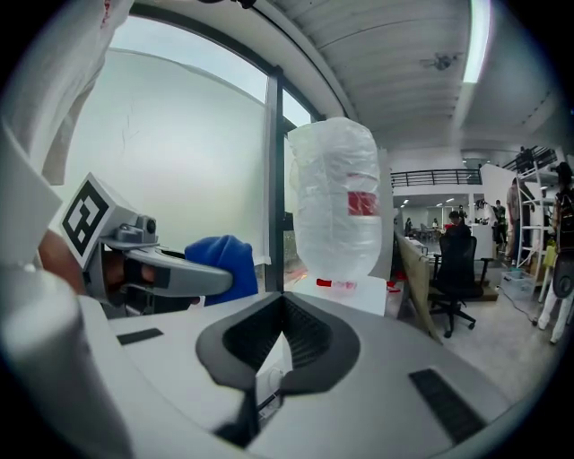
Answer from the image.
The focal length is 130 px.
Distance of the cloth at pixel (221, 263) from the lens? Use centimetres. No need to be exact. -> 13
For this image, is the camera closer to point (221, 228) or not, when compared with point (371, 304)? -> No
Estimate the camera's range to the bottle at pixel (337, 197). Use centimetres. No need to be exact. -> 29
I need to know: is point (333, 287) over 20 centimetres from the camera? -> Yes
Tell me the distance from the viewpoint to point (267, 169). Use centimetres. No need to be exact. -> 89
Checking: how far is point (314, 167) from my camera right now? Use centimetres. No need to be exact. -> 31
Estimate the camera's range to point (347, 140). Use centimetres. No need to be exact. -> 27
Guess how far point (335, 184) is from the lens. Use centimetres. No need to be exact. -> 29
